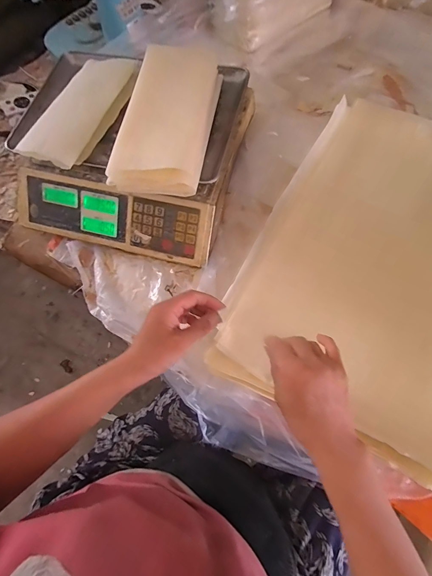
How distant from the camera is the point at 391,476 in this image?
0.396 m

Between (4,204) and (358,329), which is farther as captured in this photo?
(4,204)

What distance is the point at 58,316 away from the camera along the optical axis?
1.004m

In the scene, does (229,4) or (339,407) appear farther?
(229,4)

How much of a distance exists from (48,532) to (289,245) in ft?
1.406

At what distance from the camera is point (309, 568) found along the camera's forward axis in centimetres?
40.6

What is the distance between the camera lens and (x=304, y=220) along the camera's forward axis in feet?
1.629

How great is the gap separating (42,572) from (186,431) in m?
0.343

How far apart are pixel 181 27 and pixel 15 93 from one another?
14.73 inches

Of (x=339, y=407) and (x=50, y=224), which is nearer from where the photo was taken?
(x=339, y=407)

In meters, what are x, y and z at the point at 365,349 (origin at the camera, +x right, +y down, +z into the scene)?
(0.215, 0.088, 0.448)

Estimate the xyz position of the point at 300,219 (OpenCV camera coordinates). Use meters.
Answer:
(0.134, -0.110, 0.495)

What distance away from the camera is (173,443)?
46.0 cm

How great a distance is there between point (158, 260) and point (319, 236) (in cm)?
25.9

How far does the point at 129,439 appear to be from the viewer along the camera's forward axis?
47.9 cm

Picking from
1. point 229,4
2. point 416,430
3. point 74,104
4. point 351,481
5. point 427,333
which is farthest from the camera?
point 229,4

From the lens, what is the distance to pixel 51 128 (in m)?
0.449

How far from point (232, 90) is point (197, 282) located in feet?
1.022

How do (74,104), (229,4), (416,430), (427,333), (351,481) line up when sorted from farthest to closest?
(229,4) → (74,104) → (427,333) → (416,430) → (351,481)

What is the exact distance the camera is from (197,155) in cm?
40.4

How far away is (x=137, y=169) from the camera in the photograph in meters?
0.392

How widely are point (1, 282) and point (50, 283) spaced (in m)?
0.171

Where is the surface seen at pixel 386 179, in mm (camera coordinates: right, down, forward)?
(280, -178, 509)
